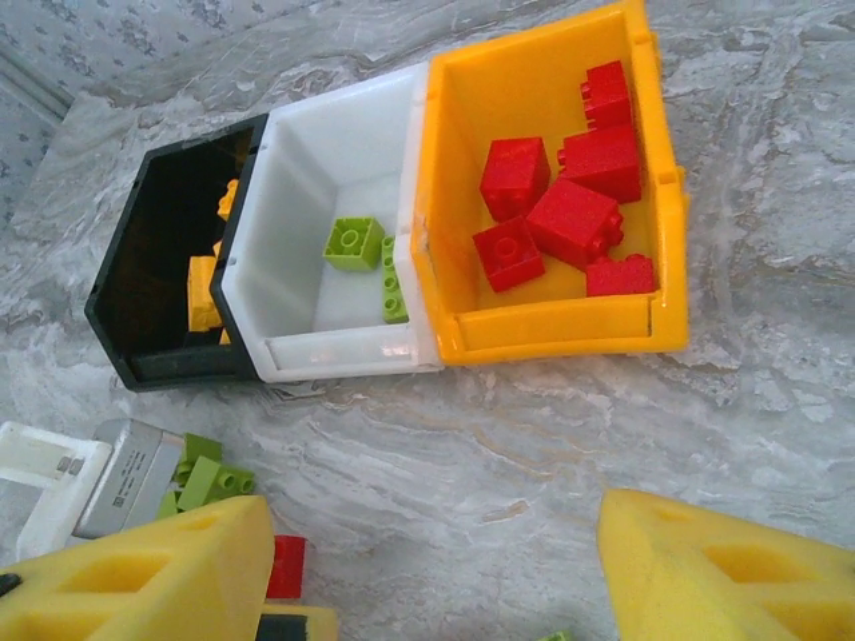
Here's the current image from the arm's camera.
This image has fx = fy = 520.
* **the white bin at [337, 156] in-plane fingertip correction:** left: 6.7 cm; up: 1.8 cm
* **tool tip to the lime-green brick at [354, 241] along axis:** 27.4 cm
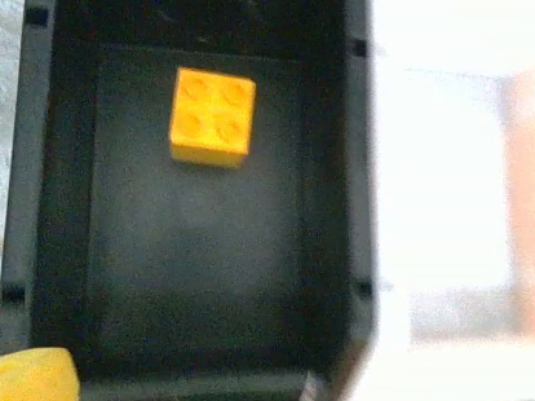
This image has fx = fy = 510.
* **the orange-yellow brick at [209, 133] in-plane fingertip correction:** left: 4.6 cm; up: 0.1 cm
* **tool tip to the orange-yellow brick at [209, 133] along axis:** 13.0 cm
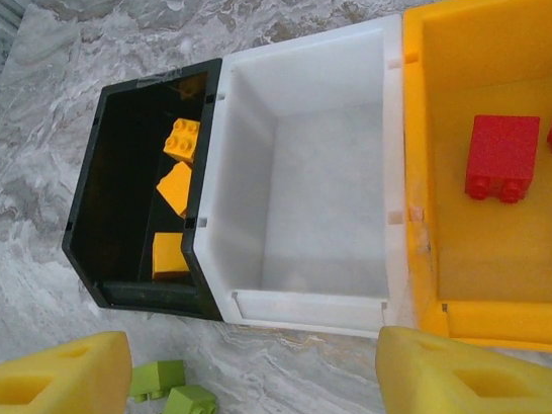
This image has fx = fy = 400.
* **the lime-green brick at [190, 406] in-plane fingertip correction:** left: 3.9 cm; down: 16.2 cm
* **tool tip to the white bin at [300, 236] along axis:** 18.3 cm
